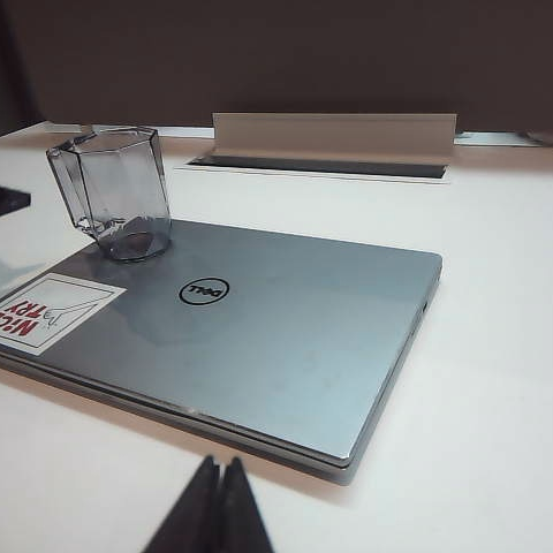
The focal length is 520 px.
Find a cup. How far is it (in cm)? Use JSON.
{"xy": [108, 172], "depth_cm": 43.7}
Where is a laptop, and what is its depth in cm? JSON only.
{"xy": [257, 340], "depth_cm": 35.0}
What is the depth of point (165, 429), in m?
0.315
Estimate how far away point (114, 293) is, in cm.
42.6
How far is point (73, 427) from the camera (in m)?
0.324
